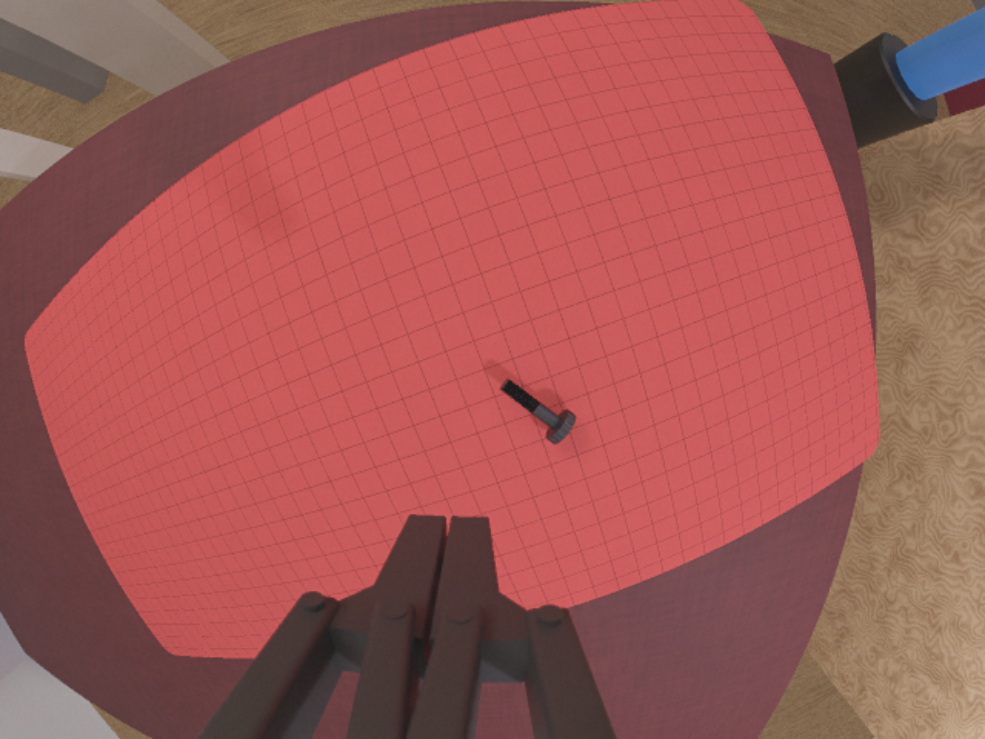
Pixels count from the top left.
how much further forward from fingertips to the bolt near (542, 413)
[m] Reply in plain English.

The remaining forward travel before the fingers are even with the bolt near (542, 413) is 0.107 m.

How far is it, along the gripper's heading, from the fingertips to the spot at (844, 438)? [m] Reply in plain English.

The forward offset of the spot at (844, 438) from the gripper's fingertips along the tool axis is 0.116 m.

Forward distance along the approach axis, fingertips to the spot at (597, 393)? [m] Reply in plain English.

The fingertips would draw level with the spot at (597, 393) after a forward move of 0.120 m.

